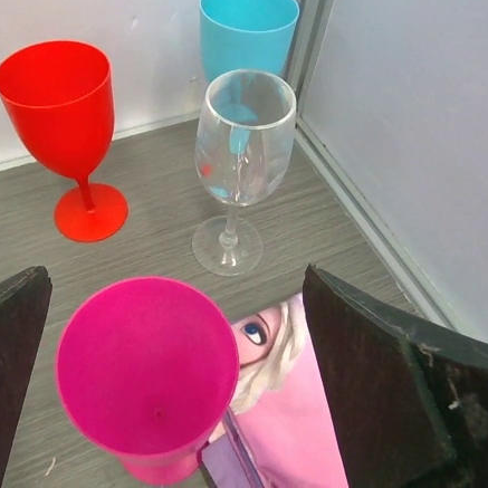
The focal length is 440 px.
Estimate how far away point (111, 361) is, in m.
0.239
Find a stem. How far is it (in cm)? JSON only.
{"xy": [83, 183], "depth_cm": 40.6}
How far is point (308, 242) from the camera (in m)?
0.429
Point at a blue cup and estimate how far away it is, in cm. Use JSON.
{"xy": [249, 18], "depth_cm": 39.9}
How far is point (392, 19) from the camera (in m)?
0.396
